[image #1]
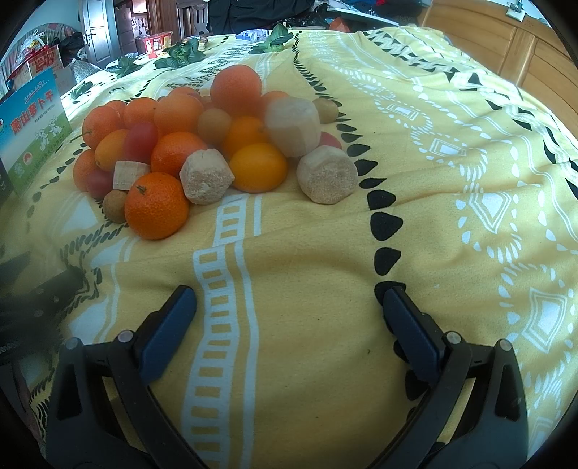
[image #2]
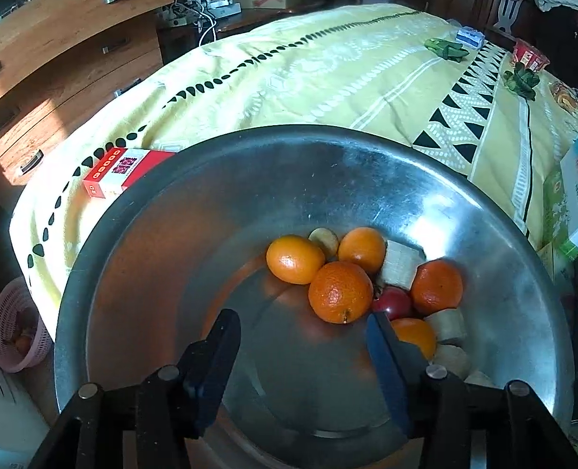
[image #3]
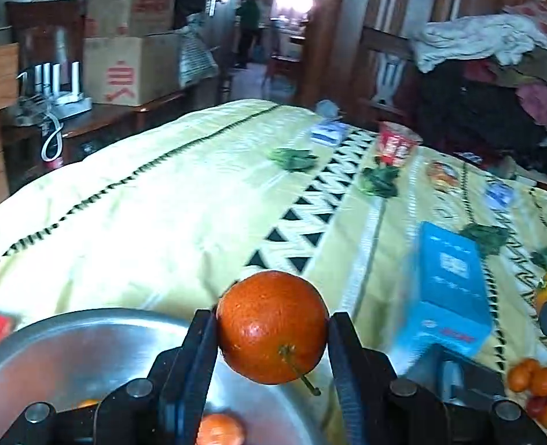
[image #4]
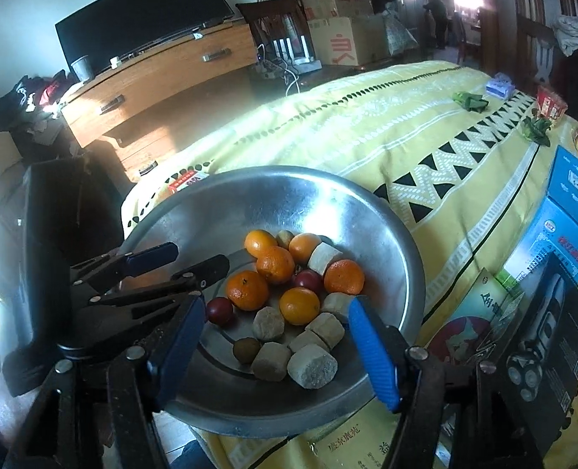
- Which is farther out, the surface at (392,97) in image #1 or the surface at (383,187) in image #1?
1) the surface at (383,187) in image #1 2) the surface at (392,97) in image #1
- 2
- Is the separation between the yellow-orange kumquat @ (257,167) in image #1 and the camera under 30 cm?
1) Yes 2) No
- 1
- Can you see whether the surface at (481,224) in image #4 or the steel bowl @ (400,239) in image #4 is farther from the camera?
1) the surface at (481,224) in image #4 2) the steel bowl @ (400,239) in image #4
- 1
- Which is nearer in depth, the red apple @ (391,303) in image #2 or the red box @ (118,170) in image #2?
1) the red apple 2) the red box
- 1
